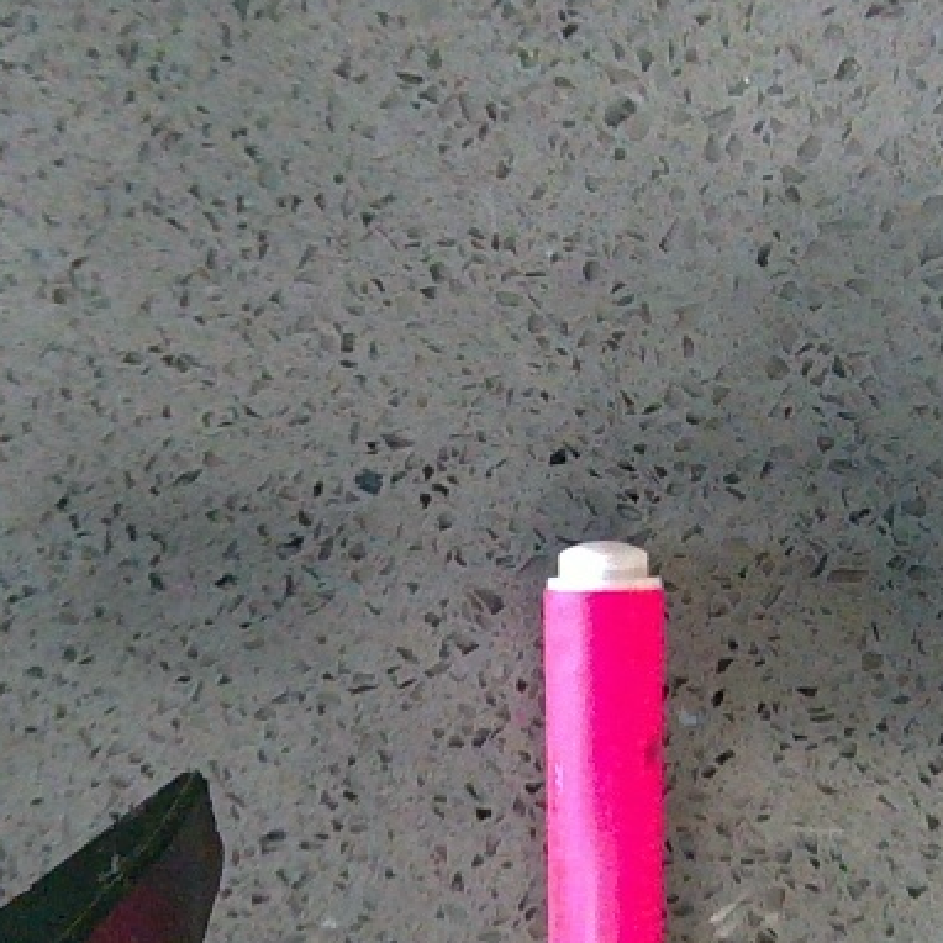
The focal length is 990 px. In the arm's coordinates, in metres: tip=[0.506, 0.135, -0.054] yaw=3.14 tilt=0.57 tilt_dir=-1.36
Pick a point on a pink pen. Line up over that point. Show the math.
Pink pen: pixel (601, 601)
Where the gripper would land: (613, 773)
Gap right in the picture ≈ -0.002 m
Gap up in the picture ≈ 0.022 m
Picture right, in the arm's axes = (cos(yaw), sin(yaw)) = (cos(3.14), sin(3.14)) = (-1.000, 0.002)
Picture up, in the arm's axes = (-sin(yaw), cos(yaw)) = (-0.002, -1.000)
Move = gap right × picture right + gap up × picture up = -0.002 × (-1.000, 0.002) + 0.022 × (-0.002, -1.000) = (0.002, -0.022) m
New position = tip + move = (0.506, 0.135) + (0.002, -0.022) = (0.508, 0.113) m
Length of the move = √(0.002² + (-0.022)²) = 0.022 m
Lined up before the move (within 0.02 m)? 0.022 ≥ 0.02, so no
